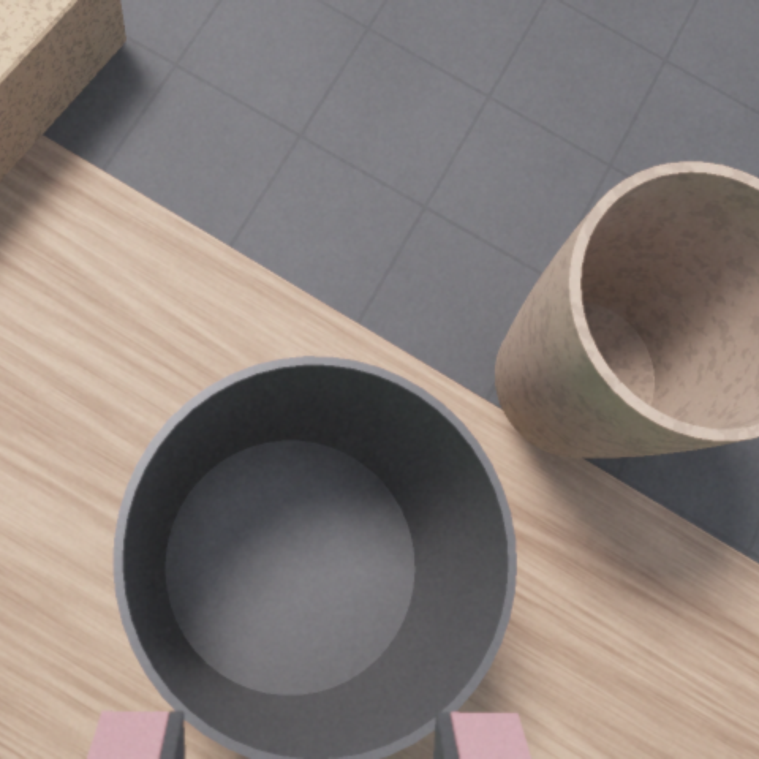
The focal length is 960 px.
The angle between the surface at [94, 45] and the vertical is 0 degrees.
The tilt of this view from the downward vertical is 16 degrees.
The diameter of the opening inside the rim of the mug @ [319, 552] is 7.8 centimeters.
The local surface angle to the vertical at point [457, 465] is 1 degree.
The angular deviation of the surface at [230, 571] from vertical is 90 degrees.
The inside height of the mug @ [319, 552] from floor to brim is 6.6 centimeters.
